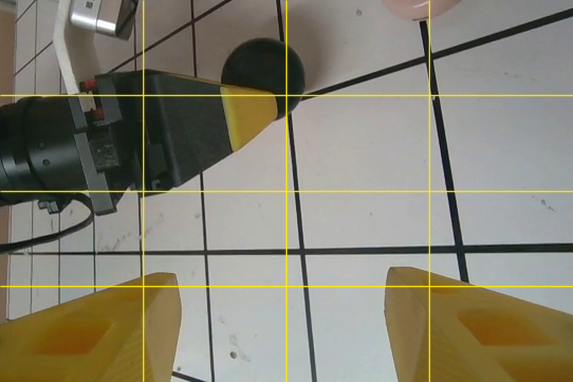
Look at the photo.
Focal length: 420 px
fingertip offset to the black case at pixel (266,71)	0.5 cm left, then 0.1 cm up, then 16.0 cm forward
